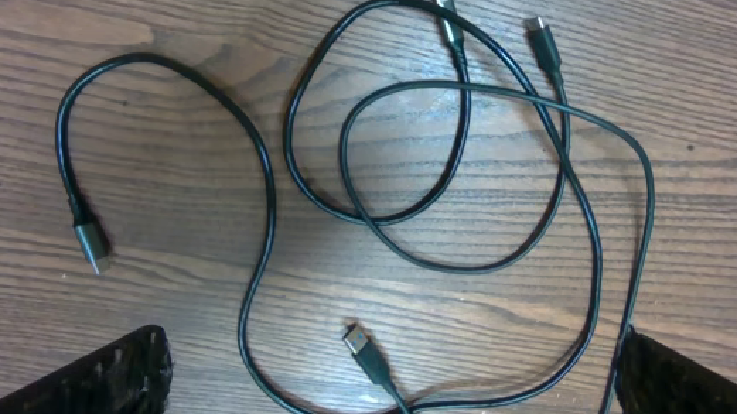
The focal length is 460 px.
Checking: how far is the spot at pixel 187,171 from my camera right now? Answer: About 26.2 cm
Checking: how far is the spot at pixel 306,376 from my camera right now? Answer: About 29.8 cm
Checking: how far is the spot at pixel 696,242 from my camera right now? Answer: About 29.0 cm
